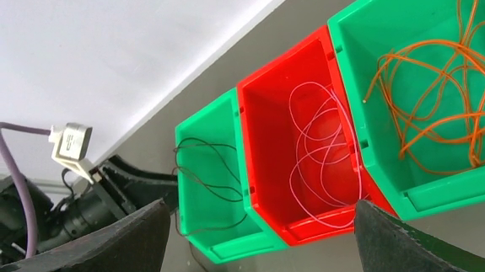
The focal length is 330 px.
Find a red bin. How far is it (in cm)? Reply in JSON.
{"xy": [300, 142], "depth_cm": 39.5}
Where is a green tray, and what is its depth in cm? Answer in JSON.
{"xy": [411, 8], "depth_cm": 28.4}
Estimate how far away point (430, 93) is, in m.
0.304
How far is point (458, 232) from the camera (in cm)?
27.2
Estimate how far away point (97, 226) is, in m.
0.388
